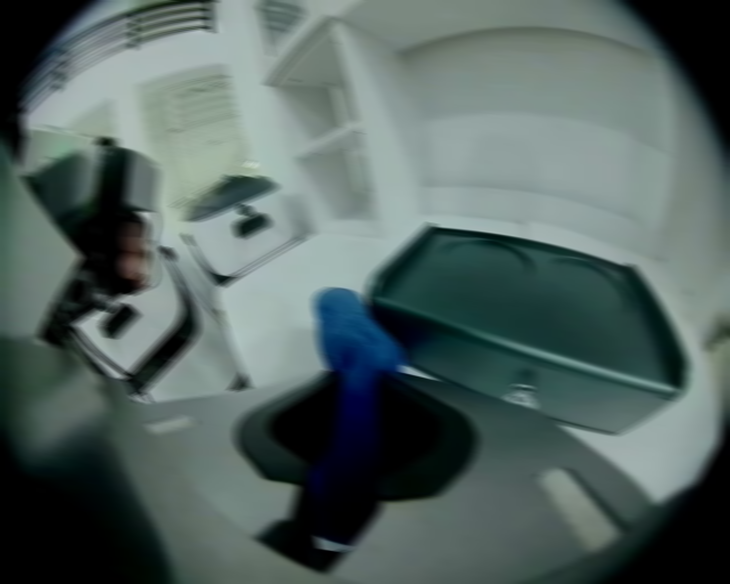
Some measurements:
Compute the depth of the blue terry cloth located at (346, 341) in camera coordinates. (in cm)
Roughly 10.2 centimeters
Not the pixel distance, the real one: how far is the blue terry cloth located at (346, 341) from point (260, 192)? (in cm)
Roughly 90.8 centimeters
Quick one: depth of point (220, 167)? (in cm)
Roughly 282.3 centimeters
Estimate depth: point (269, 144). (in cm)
Roughly 82.7 centimeters
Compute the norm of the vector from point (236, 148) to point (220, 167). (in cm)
Roughly 76.9 centimeters
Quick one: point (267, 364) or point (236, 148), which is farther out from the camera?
Point (236, 148)
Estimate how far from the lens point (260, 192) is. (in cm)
Roughly 69.7 centimeters
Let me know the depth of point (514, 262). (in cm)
Roughly 12.3 centimeters
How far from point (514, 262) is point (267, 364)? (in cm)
Roughly 27.7 centimeters
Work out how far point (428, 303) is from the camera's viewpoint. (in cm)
Roughly 11.0 centimeters
